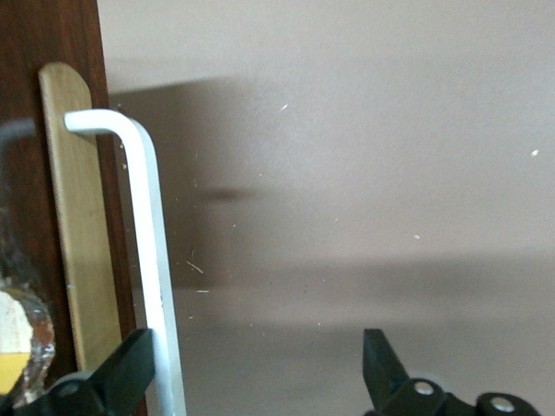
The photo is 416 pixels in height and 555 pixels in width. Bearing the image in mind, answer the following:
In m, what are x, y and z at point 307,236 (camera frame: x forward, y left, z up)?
(0.282, -0.024, -0.023)

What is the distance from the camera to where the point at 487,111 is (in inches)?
10.18

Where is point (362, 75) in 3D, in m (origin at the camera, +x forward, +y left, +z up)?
(0.269, -0.064, 0.099)

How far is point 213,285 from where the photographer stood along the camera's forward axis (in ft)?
0.968

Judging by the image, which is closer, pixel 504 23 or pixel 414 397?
pixel 414 397

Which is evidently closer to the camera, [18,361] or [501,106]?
[18,361]

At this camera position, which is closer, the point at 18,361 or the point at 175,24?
the point at 18,361

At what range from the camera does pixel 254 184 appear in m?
0.285

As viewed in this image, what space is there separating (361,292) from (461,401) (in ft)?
0.575

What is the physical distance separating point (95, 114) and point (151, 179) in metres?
0.034

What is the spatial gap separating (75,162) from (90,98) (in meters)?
0.037

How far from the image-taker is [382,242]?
0.275m

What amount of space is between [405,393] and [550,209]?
0.757 ft

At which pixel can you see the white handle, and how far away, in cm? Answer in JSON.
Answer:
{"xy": [154, 246], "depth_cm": 13.8}

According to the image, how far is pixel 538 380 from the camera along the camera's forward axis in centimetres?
26.6

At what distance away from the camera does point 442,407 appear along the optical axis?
0.096m

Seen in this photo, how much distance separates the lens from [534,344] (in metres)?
0.265

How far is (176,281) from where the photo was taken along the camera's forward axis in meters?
0.299
